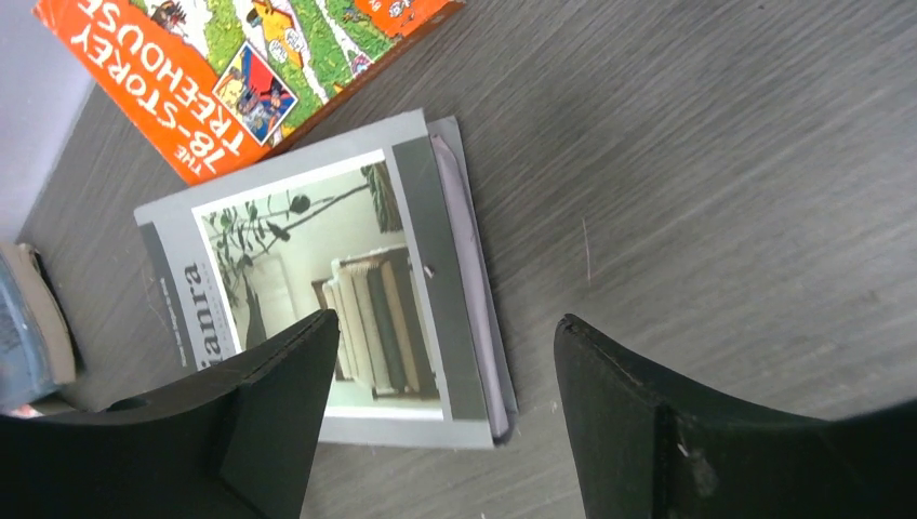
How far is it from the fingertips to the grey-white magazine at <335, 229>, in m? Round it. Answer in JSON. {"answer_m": 0.10}
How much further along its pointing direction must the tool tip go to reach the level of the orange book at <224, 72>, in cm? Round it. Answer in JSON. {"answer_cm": 15}
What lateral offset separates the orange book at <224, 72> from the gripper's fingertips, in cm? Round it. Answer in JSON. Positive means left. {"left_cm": 12}
